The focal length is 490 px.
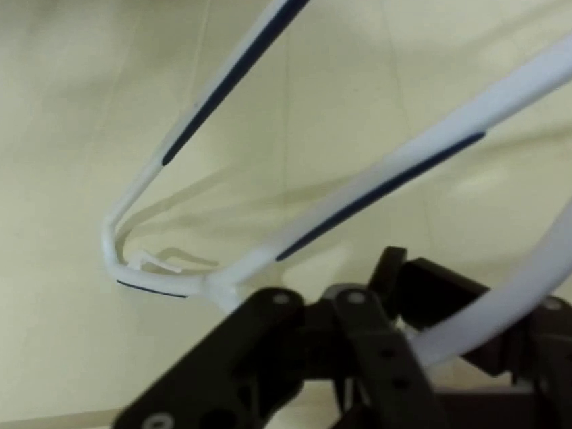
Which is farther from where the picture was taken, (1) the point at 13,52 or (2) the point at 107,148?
(1) the point at 13,52

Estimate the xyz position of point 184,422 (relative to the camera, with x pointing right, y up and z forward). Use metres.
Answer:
(-0.017, -0.036, 0.086)

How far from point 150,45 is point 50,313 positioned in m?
0.296

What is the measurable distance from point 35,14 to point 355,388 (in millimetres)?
712

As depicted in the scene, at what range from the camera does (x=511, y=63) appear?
1.057ft

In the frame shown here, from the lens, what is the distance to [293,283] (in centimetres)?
27.3

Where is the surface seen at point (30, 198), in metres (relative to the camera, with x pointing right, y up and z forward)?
(-0.201, 0.012, 0.401)

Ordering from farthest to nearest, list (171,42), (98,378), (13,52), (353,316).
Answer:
(13,52) > (171,42) > (98,378) > (353,316)

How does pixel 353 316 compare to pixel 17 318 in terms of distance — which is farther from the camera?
pixel 17 318

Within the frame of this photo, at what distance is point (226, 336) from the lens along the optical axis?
4.34 inches

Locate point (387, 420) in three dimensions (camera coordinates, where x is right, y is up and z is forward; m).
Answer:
(0.016, -0.032, 0.076)

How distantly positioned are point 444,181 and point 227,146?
0.160m

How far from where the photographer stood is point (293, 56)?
0.410 m

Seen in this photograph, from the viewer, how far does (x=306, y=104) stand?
36.5 cm

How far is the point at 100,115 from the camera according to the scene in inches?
17.62

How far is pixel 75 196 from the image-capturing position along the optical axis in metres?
0.384

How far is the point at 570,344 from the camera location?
0.321 ft

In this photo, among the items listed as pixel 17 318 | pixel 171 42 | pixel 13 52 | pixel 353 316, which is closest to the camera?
pixel 353 316

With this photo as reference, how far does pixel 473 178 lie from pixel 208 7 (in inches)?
14.11

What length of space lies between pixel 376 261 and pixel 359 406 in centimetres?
17.8

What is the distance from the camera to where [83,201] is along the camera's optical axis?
0.377 meters

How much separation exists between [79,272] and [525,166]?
0.282m

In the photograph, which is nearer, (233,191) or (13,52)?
(233,191)
